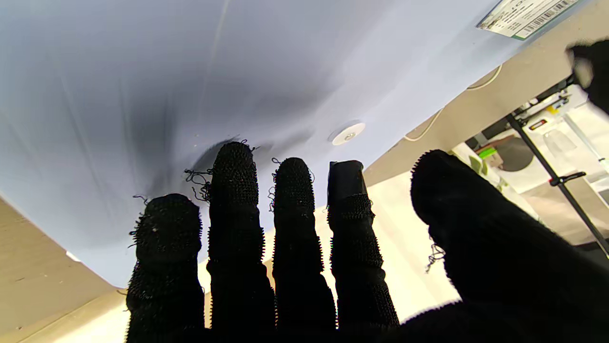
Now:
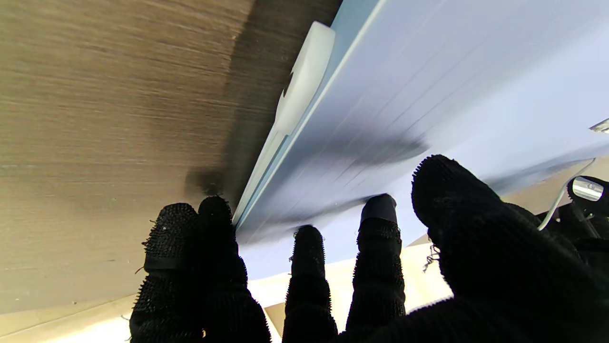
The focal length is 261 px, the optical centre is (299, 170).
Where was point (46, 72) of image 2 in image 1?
out of view
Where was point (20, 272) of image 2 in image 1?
out of view
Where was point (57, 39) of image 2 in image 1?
out of view
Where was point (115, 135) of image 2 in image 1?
out of view
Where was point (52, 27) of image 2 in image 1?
out of view
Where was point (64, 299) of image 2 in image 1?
[1, 328]
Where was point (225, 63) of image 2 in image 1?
out of view
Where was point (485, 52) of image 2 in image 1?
out of view
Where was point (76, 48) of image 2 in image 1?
out of view
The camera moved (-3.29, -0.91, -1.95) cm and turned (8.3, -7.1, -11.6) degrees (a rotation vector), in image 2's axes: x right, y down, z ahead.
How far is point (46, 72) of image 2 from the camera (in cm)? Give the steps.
Same point in image 1: out of view, so can't triangulate
Depth by eye ~ 6.6 cm
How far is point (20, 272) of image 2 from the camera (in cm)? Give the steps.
Same point in image 1: out of view, so can't triangulate
Depth by eye ~ 18.6 cm
